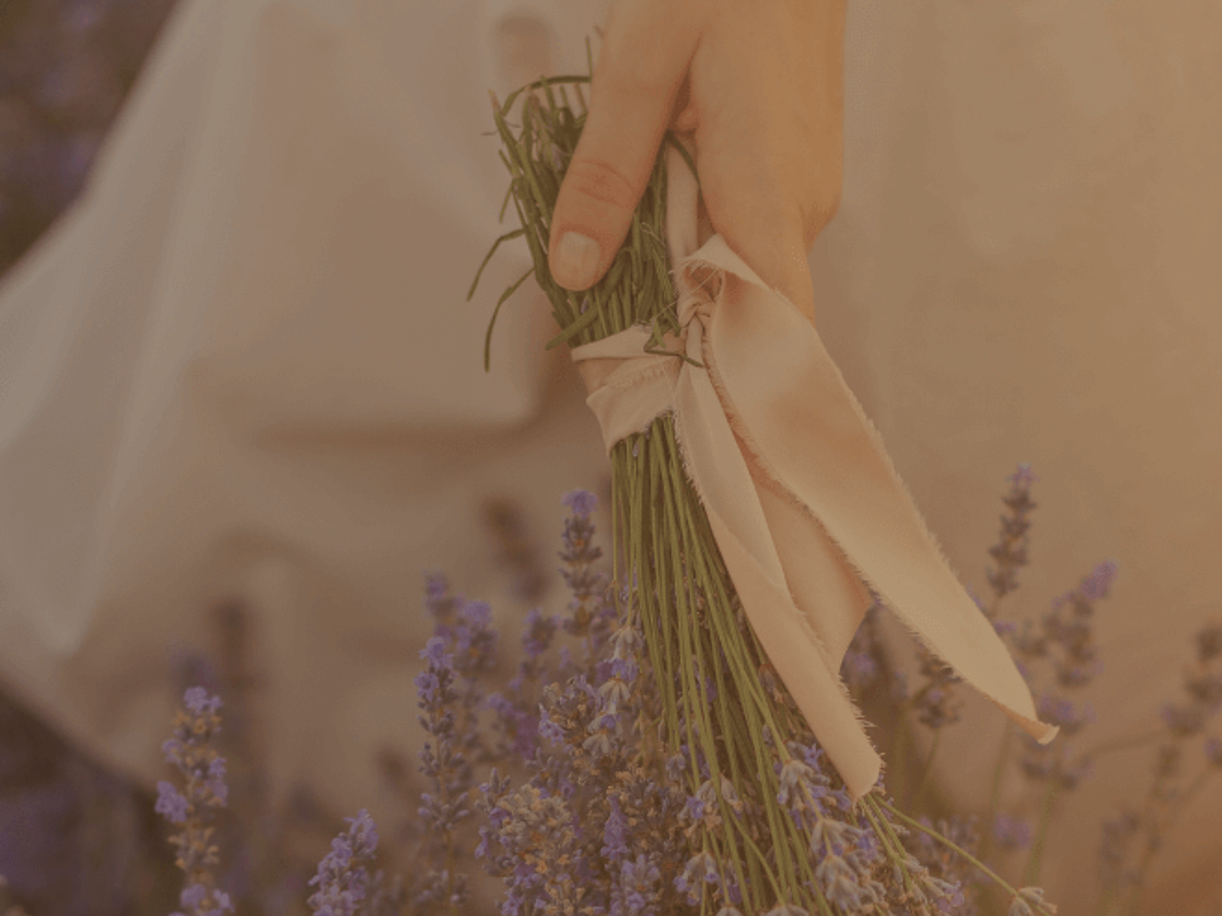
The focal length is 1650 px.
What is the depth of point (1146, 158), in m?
0.50
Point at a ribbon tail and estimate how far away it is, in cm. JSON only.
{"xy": [848, 477], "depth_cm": 38.5}
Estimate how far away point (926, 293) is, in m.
0.52
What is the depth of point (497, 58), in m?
0.52
